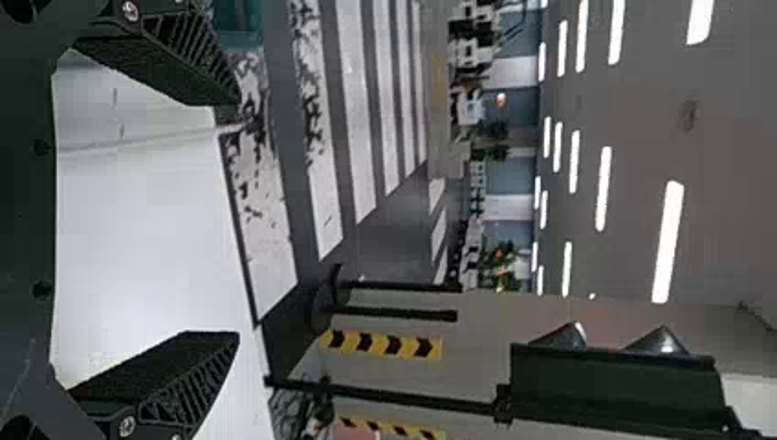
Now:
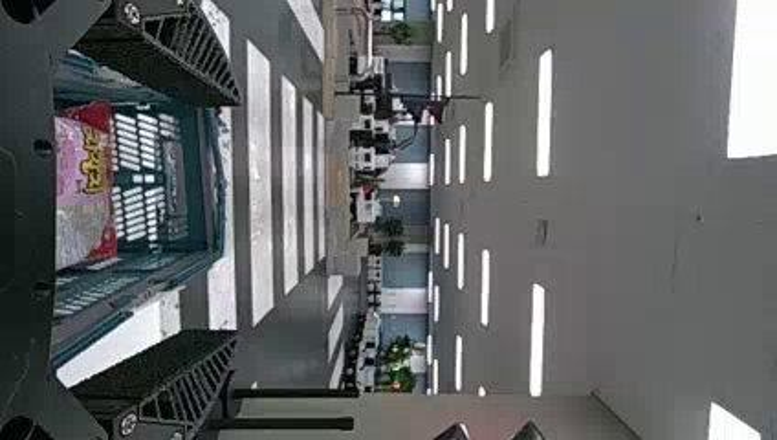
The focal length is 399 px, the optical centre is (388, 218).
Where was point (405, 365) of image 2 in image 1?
[509, 270]
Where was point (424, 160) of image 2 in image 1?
[533, 52]
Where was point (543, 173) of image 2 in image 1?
[696, 39]
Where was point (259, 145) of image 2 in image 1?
[350, 32]
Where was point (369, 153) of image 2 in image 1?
[470, 45]
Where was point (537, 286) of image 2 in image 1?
[674, 184]
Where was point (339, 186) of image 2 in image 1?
[439, 84]
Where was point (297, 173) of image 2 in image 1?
[393, 70]
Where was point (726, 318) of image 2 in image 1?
out of view
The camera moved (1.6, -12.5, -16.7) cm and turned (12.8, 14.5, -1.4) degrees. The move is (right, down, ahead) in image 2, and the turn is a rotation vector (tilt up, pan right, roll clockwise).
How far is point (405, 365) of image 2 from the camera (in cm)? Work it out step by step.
In image 1: (509, 270)
Lens distortion: small
With the camera's turn undone = (509, 270) rotated by (-12.8, -14.5, 1.4) degrees = (405, 363)
Parallax in y = 363 - 365 = -2 px, too small to triangulate
Depth ≈ 1070.0 cm
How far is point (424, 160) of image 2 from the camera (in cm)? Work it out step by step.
In image 1: (533, 52)
Lens distortion: small
With the camera's turn undone = (533, 52) rotated by (-12.8, -14.5, 1.4) degrees = (423, 157)
Parallax in y = 157 - 160 = -3 px, too small to triangulate
Depth ≈ 1406.2 cm
